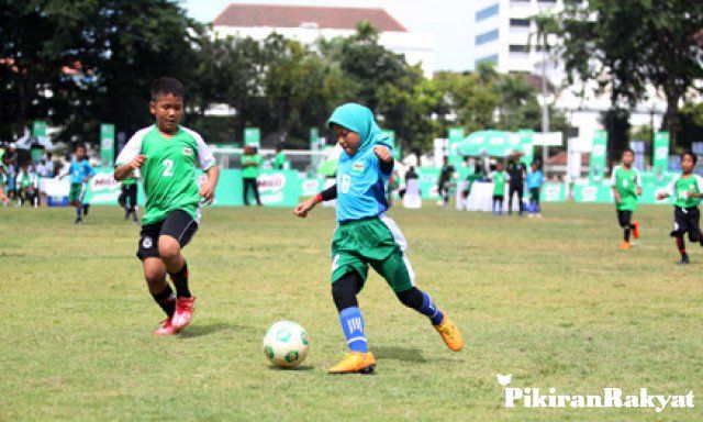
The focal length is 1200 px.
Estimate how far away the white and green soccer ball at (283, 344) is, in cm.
775.4
